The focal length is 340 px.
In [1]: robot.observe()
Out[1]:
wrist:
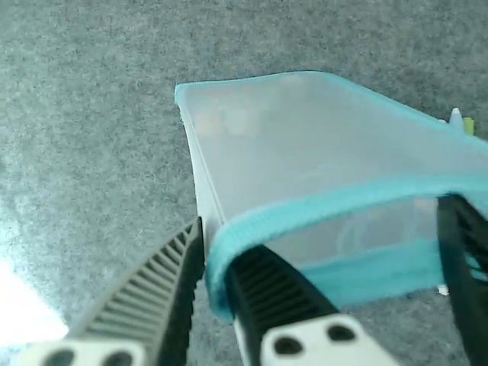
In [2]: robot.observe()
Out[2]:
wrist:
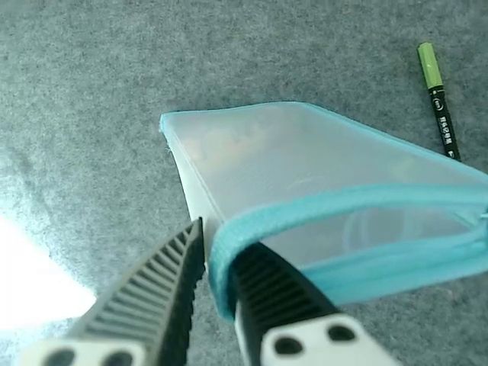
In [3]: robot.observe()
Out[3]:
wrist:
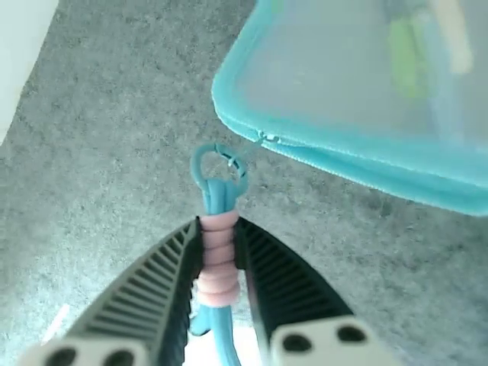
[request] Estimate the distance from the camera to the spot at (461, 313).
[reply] 24.8 cm
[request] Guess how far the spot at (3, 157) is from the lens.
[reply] 38.3 cm
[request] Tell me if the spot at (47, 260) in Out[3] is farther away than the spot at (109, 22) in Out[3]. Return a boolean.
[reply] true
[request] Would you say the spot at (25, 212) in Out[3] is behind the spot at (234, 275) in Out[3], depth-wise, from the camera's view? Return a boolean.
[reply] true
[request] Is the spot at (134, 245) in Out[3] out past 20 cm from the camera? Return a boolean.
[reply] true
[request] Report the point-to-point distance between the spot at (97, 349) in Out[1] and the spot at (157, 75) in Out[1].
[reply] 24.1 cm
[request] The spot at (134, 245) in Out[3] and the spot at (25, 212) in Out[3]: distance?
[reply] 14.8 cm
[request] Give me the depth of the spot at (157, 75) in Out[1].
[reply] 27.5 cm
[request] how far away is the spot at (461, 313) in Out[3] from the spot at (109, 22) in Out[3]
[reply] 36.9 cm
